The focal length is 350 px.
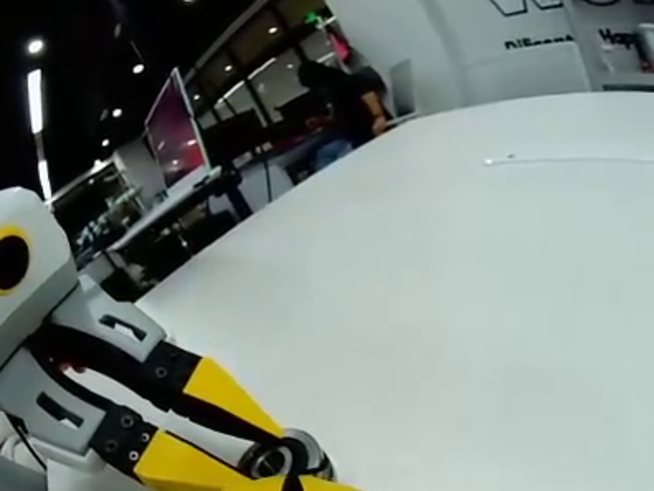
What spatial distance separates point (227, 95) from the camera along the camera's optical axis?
3.55 m

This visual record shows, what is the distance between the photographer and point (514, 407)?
0.12 metres

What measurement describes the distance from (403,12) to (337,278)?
2.04 metres

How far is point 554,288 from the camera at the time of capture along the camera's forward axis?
0.17 metres

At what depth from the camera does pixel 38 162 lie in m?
2.81

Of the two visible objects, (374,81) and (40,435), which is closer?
(40,435)

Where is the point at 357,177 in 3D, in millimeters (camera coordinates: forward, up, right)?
(612, 121, 55)

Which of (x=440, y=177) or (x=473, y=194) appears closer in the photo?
(x=473, y=194)

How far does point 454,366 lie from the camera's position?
0.16 meters

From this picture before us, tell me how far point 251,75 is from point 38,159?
2.47 meters

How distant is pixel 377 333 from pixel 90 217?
3.33 metres

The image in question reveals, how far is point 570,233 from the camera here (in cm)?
21.4

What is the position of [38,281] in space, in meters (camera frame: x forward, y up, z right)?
(0.111, -0.010, -0.121)

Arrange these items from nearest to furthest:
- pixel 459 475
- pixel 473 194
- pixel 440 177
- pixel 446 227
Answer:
pixel 459 475 < pixel 446 227 < pixel 473 194 < pixel 440 177

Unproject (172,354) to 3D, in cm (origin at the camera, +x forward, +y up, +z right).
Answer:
(13.5, -4.6, -6.6)

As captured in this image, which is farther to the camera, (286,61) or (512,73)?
(286,61)

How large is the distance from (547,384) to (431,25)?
2085mm

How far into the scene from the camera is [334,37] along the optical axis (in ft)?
6.71

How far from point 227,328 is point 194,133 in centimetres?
45.9

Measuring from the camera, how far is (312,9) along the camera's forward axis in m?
2.65

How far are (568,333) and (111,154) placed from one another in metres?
4.77

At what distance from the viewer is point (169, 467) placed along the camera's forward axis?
9.7 centimetres

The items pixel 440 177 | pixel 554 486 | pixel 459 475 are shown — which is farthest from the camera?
pixel 440 177
